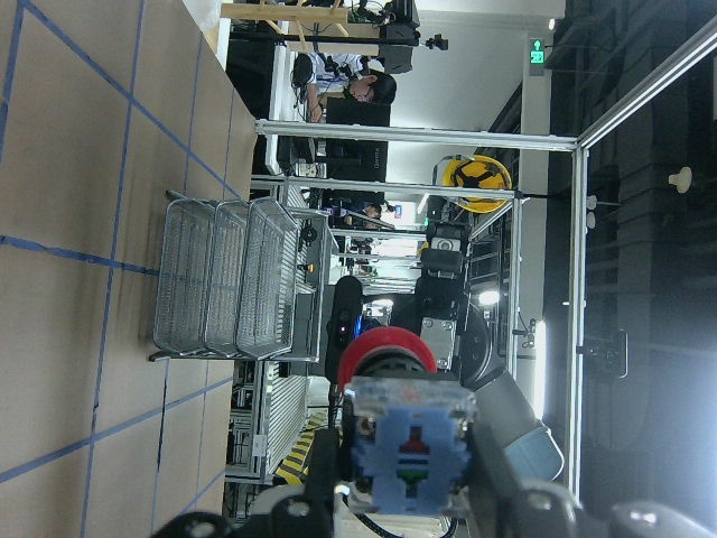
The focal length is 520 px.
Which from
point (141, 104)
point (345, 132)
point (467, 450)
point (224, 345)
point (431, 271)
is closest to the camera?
point (467, 450)

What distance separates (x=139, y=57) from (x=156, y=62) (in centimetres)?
5.8

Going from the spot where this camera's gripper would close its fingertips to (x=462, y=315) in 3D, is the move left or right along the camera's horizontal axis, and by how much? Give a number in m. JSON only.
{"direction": "right", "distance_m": 0.049}

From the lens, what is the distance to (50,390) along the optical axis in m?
0.605

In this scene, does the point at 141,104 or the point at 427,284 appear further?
the point at 141,104

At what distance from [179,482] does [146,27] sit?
0.843 meters

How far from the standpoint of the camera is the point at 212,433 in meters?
1.260

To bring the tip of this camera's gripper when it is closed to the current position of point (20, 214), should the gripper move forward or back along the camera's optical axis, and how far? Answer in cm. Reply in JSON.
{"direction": "forward", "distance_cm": 37.1}

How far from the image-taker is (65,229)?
610 millimetres

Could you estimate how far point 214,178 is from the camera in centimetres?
114.6

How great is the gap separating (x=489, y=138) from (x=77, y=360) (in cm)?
122.5

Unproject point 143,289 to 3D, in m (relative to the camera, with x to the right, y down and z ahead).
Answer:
(-0.348, 0.030, 0.830)

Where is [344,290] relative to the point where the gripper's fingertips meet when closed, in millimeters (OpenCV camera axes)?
(-26, -42, 243)

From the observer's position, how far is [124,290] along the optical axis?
77.0 cm

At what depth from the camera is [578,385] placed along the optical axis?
1.446 metres

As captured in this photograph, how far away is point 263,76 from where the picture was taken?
1.984 metres

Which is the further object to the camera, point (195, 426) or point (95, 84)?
point (195, 426)

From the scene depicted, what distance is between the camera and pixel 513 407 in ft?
1.501

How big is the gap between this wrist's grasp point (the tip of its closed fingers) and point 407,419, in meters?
0.030

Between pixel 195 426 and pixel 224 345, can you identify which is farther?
pixel 195 426

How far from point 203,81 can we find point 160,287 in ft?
1.449

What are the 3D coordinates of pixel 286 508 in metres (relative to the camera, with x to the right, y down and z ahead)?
(-0.016, 0.051, 0.111)

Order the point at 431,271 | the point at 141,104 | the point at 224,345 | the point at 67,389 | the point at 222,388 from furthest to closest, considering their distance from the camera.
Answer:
the point at 222,388 > the point at 224,345 > the point at 141,104 > the point at 67,389 > the point at 431,271

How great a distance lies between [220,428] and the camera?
4.347 ft

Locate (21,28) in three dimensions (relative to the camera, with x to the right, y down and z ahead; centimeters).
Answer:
(-33.8, -24.1, 51.3)

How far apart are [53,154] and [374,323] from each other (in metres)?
0.431

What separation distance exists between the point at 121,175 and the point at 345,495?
700mm
